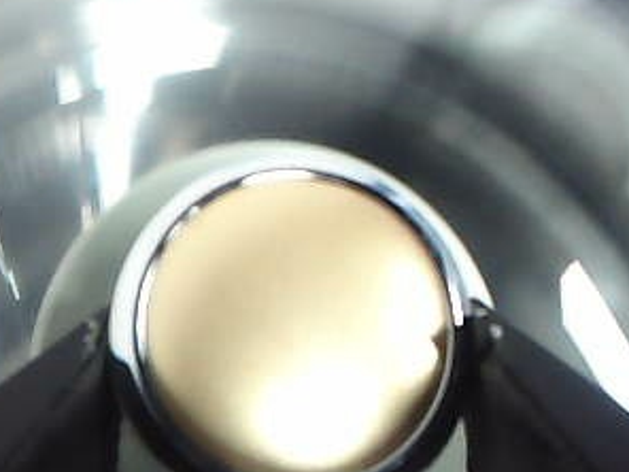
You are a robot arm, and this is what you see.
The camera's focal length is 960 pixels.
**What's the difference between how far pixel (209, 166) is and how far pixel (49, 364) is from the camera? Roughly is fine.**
3 centimeters

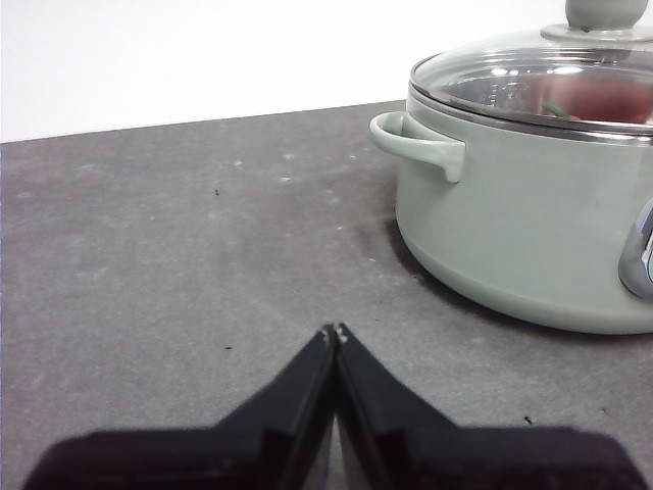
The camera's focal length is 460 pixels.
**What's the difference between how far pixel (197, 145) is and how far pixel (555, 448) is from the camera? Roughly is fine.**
59 centimeters

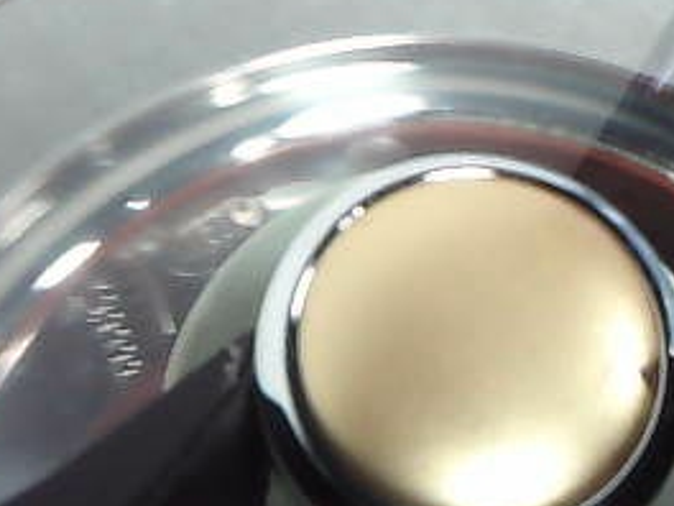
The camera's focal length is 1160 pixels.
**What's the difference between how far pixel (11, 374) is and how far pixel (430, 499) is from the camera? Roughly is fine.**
10 centimeters

